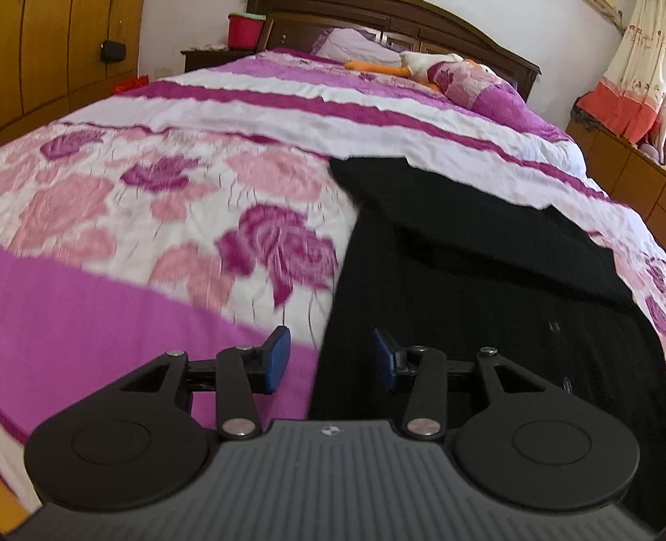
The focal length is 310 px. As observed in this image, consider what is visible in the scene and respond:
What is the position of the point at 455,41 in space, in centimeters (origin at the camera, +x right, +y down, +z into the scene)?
(85.1, -157.6, 160.8)

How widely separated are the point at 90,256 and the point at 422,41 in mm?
2268

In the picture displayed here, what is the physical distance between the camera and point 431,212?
0.295m

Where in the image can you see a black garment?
(479,270)

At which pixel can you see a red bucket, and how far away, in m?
(245, 29), 1.511 m

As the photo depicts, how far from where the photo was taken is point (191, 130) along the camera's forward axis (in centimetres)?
37.6

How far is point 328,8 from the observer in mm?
1526

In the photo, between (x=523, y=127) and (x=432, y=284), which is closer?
(x=432, y=284)

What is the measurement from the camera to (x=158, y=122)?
39.6 cm

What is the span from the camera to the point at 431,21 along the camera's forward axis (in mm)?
1540

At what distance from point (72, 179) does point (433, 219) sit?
0.391m

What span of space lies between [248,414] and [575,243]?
434mm

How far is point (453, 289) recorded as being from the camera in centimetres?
23.3

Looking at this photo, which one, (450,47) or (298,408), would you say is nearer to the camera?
(298,408)

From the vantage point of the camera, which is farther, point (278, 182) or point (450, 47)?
point (450, 47)

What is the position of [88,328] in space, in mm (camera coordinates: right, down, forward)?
(-152, 37, 148)

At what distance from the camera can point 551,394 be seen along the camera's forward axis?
62 millimetres

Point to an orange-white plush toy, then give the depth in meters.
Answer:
(399,67), 1.452 meters

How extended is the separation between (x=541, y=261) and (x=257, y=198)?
28.8 cm

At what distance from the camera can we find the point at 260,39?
1601mm
